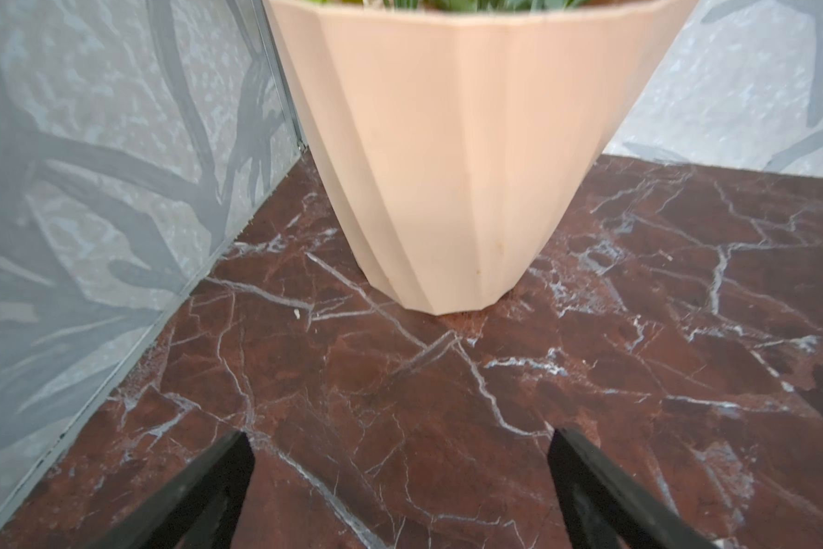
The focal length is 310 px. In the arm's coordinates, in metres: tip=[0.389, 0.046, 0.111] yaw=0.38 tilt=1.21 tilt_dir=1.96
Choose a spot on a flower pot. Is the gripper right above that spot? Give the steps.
Flower pot: pixel (461, 115)
Going straight down, the gripper lands at: (404, 504)
Offset right in the image ≈ 0.023 m
Offset up in the image ≈ 0.085 m
Image right, in the arm's axes = (cos(yaw), sin(yaw)) = (cos(0.38), sin(0.38)) = (0.929, 0.371)
Image up, in the arm's axes = (-sin(yaw), cos(yaw)) = (-0.371, 0.929)
Move = offset right · image right + offset up · image up = 0.023 · (0.929, 0.371) + 0.085 · (-0.371, 0.929) = (-0.010, 0.087) m
Goal = tip + move = (0.389, 0.046) + (-0.010, 0.087) = (0.379, 0.133) m
Length of the move = √((-0.010)² + 0.087²) = 0.088 m
Lined up (within 0.02 m)? 0.088 ≥ 0.02, so no
